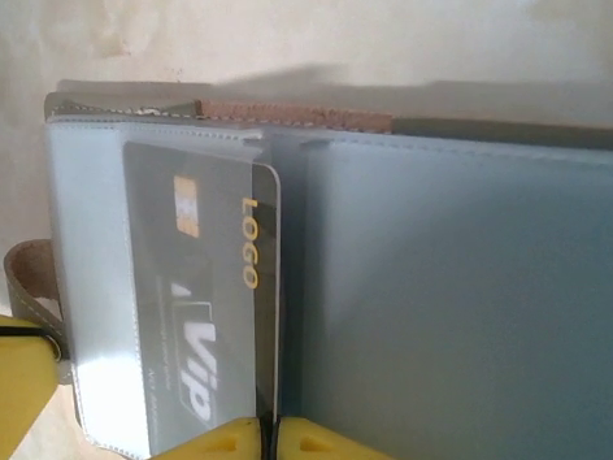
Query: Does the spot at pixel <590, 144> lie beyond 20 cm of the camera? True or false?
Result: false
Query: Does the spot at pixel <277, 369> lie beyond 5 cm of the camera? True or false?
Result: true
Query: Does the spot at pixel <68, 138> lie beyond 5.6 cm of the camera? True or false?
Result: true
